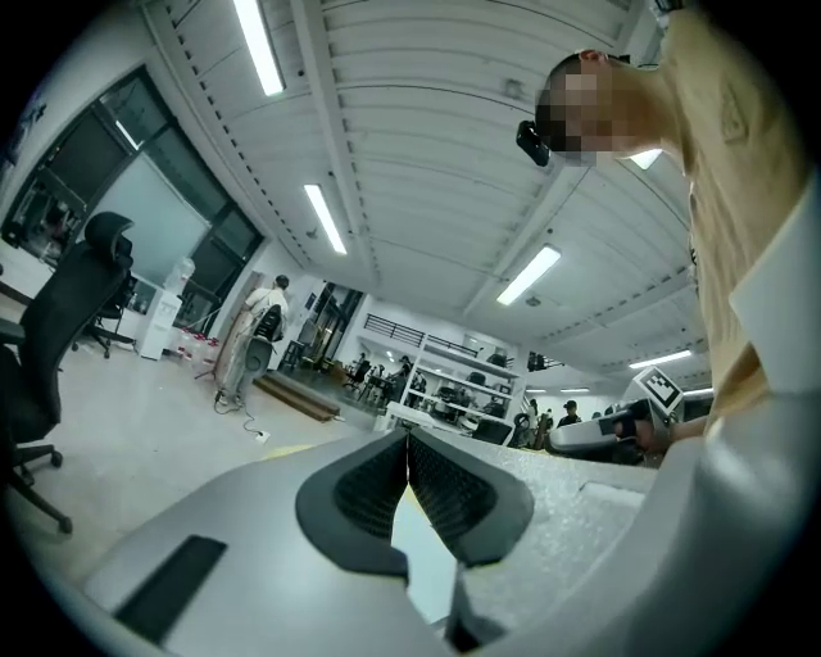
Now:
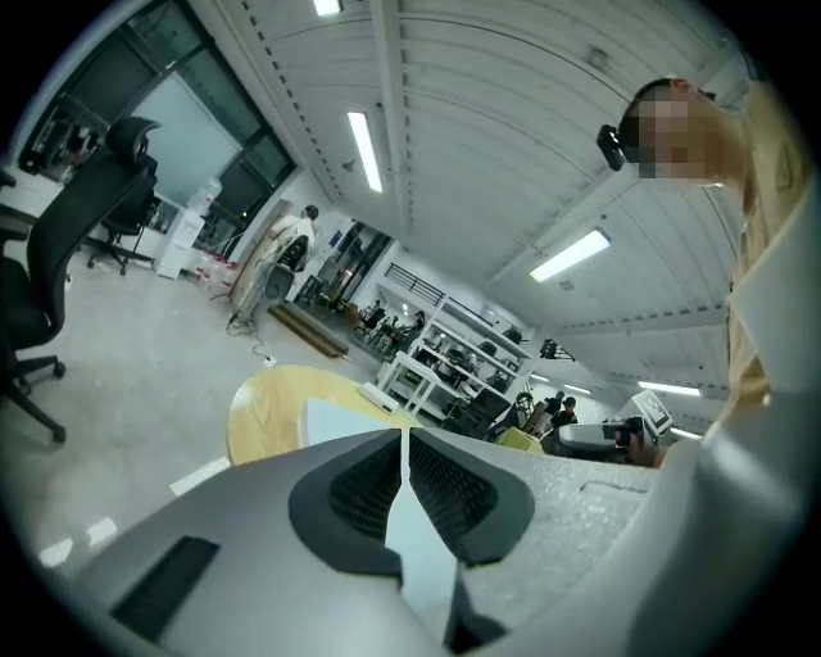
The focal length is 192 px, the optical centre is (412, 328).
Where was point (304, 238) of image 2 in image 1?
[277, 307]
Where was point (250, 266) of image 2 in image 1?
[231, 341]
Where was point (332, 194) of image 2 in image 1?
[301, 260]
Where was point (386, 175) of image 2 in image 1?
[348, 237]
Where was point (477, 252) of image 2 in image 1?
[445, 290]
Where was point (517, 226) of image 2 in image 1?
[475, 260]
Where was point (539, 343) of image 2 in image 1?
[524, 359]
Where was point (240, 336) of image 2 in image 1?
[229, 414]
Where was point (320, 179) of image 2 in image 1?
[287, 247]
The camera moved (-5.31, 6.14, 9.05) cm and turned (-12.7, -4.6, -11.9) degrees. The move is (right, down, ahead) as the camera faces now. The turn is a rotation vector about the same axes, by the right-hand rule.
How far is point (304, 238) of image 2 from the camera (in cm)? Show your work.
Match in image 1: (277, 307)
Lens distortion: too large to triangulate
Depth by eye ≈ 209.3 cm
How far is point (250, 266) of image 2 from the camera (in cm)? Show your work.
Match in image 1: (231, 341)
Lens distortion: too large to triangulate
Depth by eye ≈ 231.7 cm
